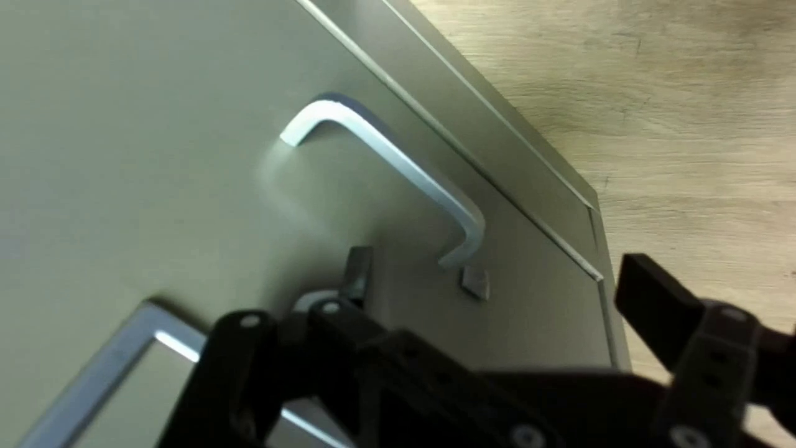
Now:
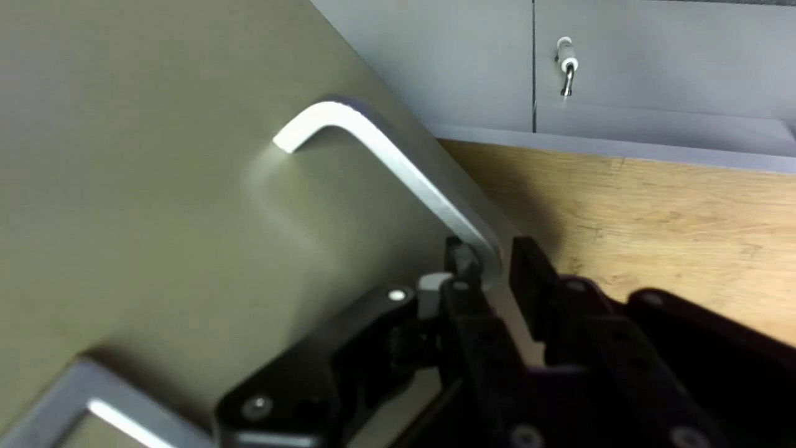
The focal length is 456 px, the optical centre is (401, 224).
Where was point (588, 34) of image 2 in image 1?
out of view
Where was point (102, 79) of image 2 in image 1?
out of view
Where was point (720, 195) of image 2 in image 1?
out of view
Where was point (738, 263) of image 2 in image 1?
out of view
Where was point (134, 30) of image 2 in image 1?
out of view
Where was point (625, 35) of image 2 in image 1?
out of view
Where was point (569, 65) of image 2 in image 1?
out of view
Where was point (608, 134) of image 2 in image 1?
out of view
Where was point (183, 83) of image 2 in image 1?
out of view
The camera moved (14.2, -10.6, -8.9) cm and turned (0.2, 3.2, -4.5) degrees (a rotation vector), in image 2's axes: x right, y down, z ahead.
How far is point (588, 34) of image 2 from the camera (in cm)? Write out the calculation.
Match in image 1: out of view, so can't triangulate
Depth ≈ 63.1 cm
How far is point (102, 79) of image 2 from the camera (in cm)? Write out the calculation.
Match in image 1: out of view, so can't triangulate
Depth ≈ 13.1 cm
